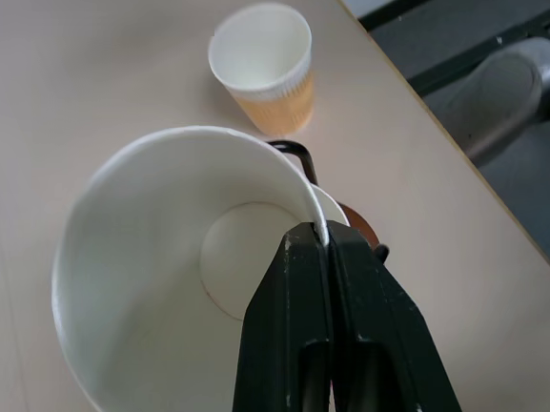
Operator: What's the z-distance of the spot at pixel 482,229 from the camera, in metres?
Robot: It's about 0.271 m away.
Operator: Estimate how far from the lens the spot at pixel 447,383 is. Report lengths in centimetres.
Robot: Depth: 5.7 cm.
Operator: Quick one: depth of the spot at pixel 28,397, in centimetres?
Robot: Approximately 29.0 cm.
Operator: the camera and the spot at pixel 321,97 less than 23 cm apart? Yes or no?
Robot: No
